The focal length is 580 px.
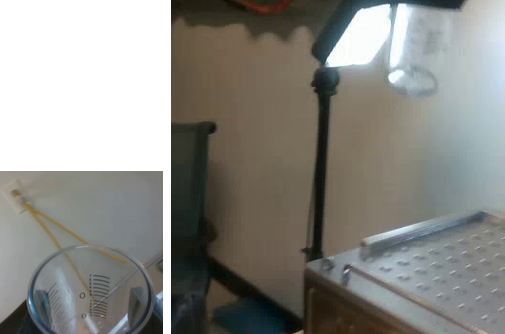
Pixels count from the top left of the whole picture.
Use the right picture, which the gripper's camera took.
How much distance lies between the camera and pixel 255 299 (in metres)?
2.419

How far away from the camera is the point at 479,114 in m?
1.347

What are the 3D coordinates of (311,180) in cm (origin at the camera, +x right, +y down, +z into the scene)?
(-8.7, 4.4, 190.3)

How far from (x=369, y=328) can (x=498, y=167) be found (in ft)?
3.336

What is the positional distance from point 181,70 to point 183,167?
3.641ft

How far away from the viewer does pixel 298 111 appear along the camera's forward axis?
1.917 meters

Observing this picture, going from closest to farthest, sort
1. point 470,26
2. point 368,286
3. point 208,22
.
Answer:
point 368,286, point 470,26, point 208,22

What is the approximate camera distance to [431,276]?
1.309ft

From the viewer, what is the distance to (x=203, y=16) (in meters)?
2.319

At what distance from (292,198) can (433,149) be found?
68.5cm

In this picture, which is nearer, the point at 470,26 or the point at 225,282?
the point at 470,26

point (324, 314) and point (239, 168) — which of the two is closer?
point (324, 314)

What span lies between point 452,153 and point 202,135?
2.044ft

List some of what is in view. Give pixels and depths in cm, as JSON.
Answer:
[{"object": "espresso machine", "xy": [463, 275], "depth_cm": 40.3}, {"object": "light stand", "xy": [319, 160], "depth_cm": 142.0}]

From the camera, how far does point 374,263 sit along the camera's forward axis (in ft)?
1.370

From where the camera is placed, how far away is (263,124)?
207.6 centimetres

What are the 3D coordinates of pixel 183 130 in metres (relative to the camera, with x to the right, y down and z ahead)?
(-0.377, -0.089, 1.476)

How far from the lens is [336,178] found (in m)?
1.744
